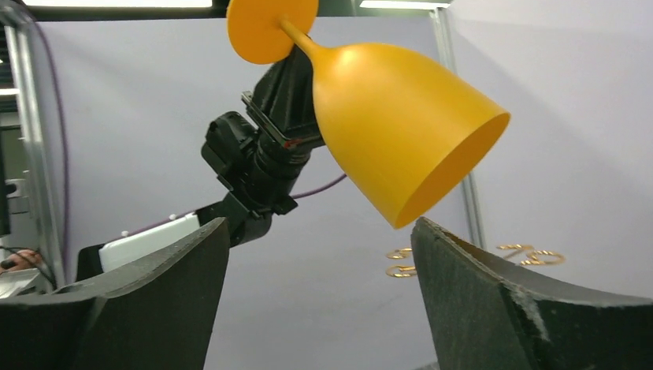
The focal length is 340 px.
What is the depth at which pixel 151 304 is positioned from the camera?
0.250 feet

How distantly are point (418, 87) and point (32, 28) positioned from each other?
924 mm

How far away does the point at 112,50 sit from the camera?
77.1 centimetres

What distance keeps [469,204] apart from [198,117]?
0.765 m

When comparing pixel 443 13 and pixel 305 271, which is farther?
pixel 443 13

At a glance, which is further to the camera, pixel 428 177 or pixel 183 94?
pixel 183 94

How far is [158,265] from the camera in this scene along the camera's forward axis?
0.298ft

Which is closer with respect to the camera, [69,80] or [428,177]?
[428,177]

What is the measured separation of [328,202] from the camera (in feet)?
2.850

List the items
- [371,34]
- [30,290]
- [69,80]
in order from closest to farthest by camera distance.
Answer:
[30,290], [69,80], [371,34]

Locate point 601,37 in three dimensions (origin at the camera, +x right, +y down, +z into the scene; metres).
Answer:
(0.506, -0.271, 0.626)

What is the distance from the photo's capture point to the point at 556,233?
0.762 m

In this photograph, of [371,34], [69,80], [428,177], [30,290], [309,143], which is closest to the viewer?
[428,177]

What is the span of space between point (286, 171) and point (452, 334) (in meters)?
0.290

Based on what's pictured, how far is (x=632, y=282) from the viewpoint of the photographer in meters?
0.632

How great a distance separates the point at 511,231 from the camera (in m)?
0.878

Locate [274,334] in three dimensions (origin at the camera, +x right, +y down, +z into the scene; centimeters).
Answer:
(-12.4, 35.8, 81.0)

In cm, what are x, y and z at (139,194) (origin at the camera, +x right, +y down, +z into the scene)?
(-42.4, 2.1, 76.3)

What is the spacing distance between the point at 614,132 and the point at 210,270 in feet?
2.548

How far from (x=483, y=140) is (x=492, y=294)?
4.06 inches

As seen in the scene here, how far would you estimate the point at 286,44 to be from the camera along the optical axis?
259 mm

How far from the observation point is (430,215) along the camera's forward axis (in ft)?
3.112

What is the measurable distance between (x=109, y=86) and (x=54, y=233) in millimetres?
338
